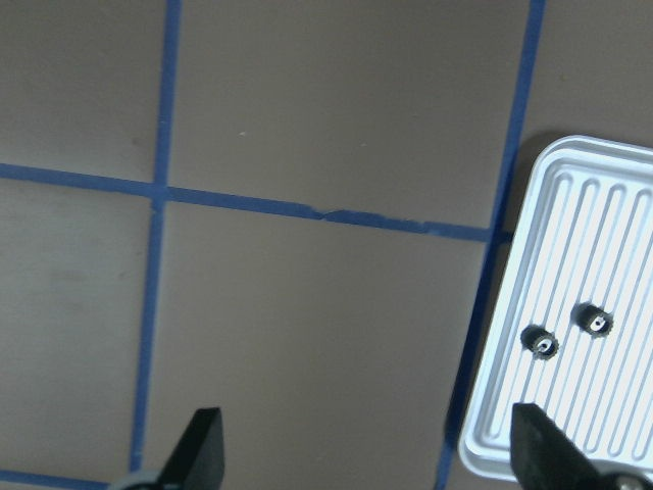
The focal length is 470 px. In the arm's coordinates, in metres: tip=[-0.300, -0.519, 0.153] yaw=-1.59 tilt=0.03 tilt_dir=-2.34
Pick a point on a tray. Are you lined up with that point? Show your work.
Tray: pixel (603, 225)
Spot straight below the gripper: (340, 293)
Error right in the picture ≈ 0.188 m
Error up in the picture ≈ 0.044 m
Picture right, in the arm's axes = (cos(yaw), sin(yaw)) = (cos(-1.59), sin(-1.59)) = (-0.019, -1.000)
Picture up, in the arm's axes = (-sin(yaw), cos(yaw)) = (1.000, -0.019)
Move = error right · picture right + error up · picture up = 0.188 · (-0.019, -1.000) + 0.044 · (1.000, -0.019) = (0.040, -0.189) m
New position = tip + move = (-0.300, -0.519) + (0.040, -0.189) = (-0.260, -0.708) m
Distance to move = √(0.040² + (-0.189)²) = 0.193 m
Lined up (within 0.02 m)? 0.193 ≥ 0.02, so no
